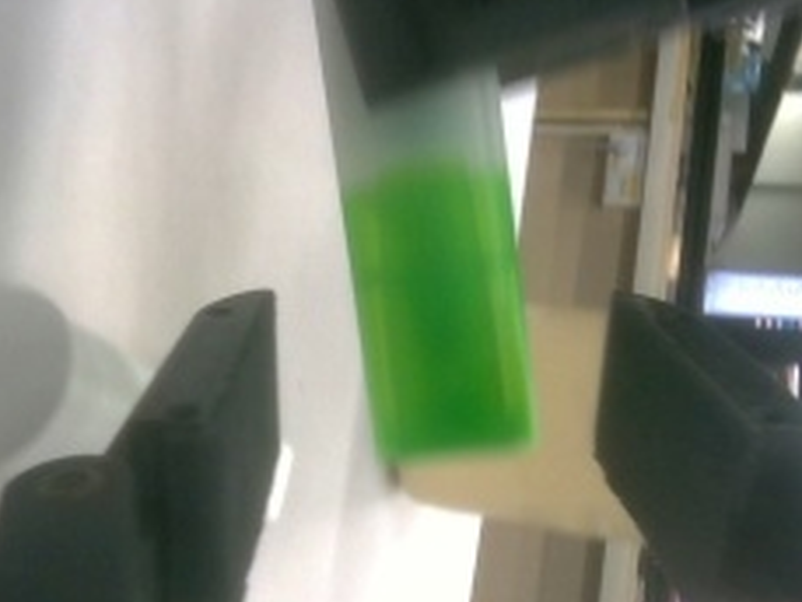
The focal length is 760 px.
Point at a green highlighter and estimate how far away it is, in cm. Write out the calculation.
Position in the image: (425, 176)
Opposite edges: (355, 278), (515, 258)
Size in pixels = sqrt((515 - 355)**2 + (278 - 258)**2) = 161 px
Actual size ~ 2.3 cm
Depth = focal length * actual size / size in pixels = 760 * 2.3 / 161 = 10.9 cm
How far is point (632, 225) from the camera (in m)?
1.52
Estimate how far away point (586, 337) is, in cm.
27.4
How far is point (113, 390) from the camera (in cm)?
11.1
